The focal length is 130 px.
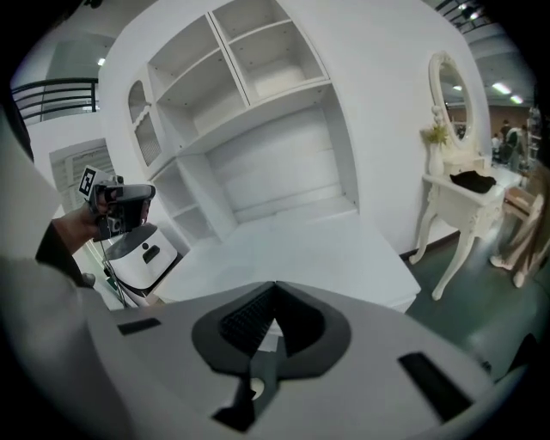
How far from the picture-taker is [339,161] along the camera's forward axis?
1.791ft

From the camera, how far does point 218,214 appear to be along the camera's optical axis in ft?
2.313

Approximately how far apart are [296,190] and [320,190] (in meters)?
0.139

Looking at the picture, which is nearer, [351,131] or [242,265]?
[351,131]

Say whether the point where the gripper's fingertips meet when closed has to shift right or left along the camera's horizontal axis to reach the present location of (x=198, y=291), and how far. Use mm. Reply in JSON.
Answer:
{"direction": "left", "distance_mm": 283}

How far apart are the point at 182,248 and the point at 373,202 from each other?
166.1 cm

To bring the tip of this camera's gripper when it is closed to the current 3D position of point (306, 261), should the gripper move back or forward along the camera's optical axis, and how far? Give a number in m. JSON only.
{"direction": "forward", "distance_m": 0.283}

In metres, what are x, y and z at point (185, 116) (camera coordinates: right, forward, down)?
(-0.510, 0.536, -0.584)

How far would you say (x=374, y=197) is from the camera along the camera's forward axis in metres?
0.663

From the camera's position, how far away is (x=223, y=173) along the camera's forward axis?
0.736m

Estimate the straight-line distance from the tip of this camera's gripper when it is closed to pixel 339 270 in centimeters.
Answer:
29.2

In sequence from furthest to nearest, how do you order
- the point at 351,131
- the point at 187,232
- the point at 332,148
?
the point at 187,232 → the point at 332,148 → the point at 351,131

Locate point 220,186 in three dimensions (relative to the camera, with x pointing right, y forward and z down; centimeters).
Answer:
(-34.0, 76.8, -20.0)

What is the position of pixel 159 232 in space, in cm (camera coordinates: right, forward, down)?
(-100.8, 91.3, 12.0)

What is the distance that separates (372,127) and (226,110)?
77.6 cm

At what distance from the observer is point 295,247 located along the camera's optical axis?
0.468 meters

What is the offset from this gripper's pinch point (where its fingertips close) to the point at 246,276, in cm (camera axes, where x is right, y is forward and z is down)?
(-9.2, 31.7, 14.7)

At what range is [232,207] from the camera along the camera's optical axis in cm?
84.1

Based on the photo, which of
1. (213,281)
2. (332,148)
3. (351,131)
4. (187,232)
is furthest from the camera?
(187,232)

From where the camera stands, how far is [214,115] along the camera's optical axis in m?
0.577

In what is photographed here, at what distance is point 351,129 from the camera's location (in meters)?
0.345

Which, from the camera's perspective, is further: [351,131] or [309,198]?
[309,198]

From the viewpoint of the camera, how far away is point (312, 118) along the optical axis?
1.736ft

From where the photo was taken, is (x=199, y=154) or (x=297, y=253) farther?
(x=199, y=154)

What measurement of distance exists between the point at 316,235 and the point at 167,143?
0.768 metres

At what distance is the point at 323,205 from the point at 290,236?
25.1cm

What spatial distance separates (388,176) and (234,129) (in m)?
0.861
